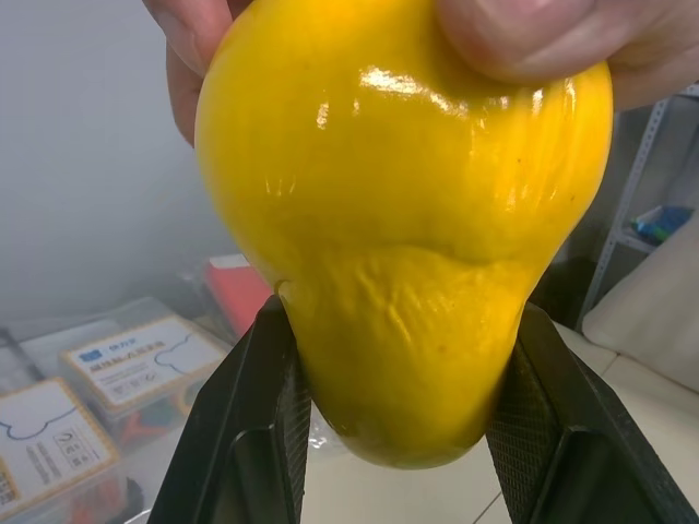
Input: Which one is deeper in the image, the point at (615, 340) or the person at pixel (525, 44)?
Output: The point at (615, 340), I'd say.
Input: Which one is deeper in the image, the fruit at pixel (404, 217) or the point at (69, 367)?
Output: The point at (69, 367), I'd say.
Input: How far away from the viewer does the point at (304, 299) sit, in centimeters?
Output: 6.5 centimeters from the camera.
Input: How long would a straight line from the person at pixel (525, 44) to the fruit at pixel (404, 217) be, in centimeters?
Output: Straight line: 2.5 centimeters.
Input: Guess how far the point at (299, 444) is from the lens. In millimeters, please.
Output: It's 73 millimeters away.
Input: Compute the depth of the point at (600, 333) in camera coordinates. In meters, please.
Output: Its depth is about 0.656 meters.
